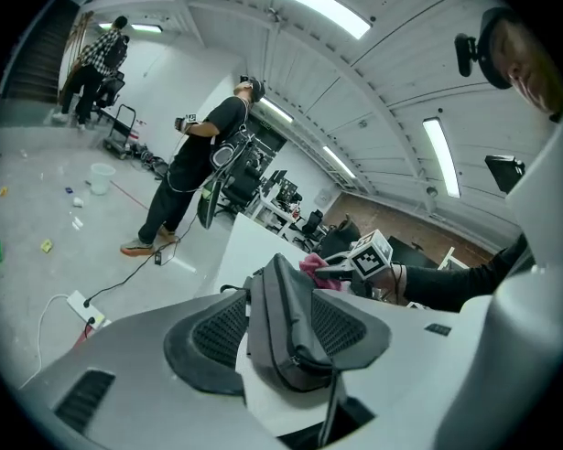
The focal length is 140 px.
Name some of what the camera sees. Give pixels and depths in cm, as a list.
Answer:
- backpack (296, 320): 17.9 cm

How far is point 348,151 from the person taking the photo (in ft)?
10.679

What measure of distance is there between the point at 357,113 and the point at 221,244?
3.087 m

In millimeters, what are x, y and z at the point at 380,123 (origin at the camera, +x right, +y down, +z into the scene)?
(1654, -1680, 1711)

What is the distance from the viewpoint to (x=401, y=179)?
2529 mm

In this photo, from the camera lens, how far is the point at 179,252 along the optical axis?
116.7 centimetres

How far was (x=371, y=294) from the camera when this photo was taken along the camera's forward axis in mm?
288

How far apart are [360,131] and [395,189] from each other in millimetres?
1939

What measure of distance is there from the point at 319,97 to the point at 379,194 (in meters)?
3.429

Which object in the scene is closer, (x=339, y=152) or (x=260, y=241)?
(x=260, y=241)

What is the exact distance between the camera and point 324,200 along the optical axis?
5240 mm

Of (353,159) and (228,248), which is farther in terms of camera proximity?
(353,159)

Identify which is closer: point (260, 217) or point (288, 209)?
point (288, 209)

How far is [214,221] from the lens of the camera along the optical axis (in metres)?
2.087

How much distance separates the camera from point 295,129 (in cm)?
369.2

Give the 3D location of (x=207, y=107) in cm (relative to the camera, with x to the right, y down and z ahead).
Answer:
(-153.5, -245.6, 214.5)

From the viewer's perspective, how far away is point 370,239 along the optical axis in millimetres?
273

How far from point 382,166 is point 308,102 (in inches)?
87.68
